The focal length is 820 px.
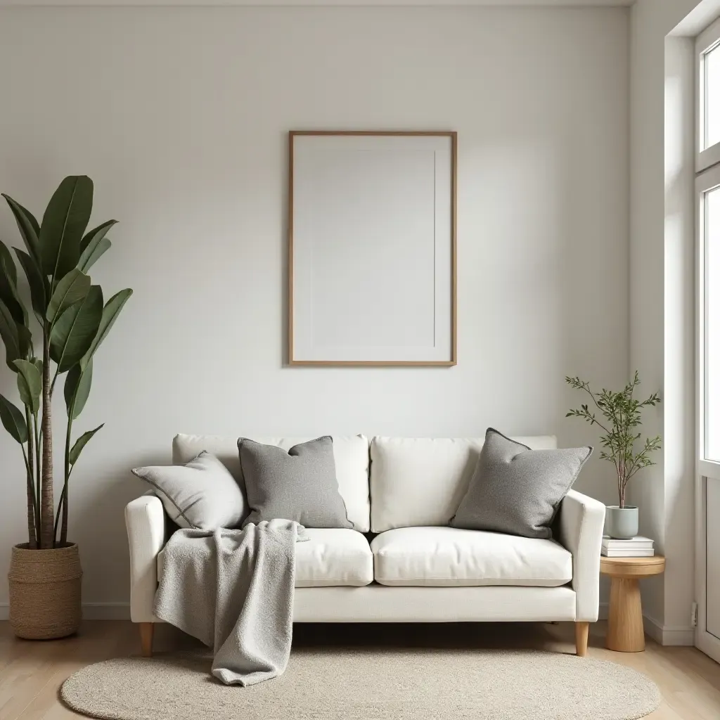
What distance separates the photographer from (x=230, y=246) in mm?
4066

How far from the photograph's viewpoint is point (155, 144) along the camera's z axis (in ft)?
13.3

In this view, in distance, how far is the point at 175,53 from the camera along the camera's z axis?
4066 mm

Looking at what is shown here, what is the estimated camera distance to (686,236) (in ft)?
11.9

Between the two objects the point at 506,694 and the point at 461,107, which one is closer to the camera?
the point at 506,694

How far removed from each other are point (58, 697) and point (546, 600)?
183 centimetres

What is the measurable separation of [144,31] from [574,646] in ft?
11.5

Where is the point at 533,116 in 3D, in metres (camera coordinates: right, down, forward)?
(0.87, -1.22, 4.11)

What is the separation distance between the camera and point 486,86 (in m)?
4.10

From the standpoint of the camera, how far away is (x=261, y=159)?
13.4ft

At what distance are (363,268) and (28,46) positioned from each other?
197cm

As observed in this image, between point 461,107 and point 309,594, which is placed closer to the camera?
point 309,594

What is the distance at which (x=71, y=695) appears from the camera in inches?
112

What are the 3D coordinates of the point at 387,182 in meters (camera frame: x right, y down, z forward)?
(0.14, -0.88, 4.07)

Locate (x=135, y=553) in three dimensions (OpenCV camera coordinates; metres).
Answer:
(-0.87, 0.75, 3.19)

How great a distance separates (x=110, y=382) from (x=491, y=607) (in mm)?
2108

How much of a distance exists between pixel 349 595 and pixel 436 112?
2.37 meters

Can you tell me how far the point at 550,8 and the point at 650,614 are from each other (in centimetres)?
297

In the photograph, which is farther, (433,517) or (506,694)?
(433,517)

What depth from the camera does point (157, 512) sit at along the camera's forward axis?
3250 mm

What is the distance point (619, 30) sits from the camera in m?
4.11
